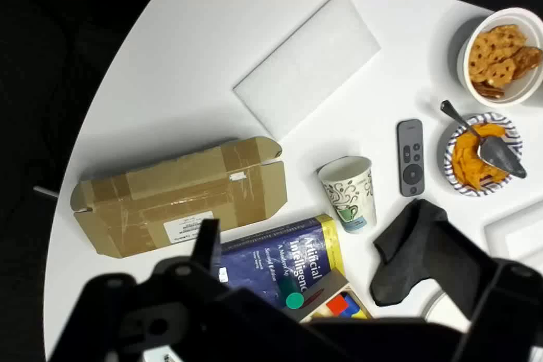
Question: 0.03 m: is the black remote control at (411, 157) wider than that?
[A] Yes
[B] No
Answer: A

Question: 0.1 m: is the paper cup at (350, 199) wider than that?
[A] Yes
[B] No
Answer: B

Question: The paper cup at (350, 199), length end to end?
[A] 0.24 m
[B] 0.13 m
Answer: B

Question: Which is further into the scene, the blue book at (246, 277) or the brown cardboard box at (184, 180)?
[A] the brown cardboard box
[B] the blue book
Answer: B

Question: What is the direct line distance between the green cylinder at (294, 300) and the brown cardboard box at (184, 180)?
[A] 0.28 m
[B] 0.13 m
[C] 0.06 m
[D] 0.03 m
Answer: A

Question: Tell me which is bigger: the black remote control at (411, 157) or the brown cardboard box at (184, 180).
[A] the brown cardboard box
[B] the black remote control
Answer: A

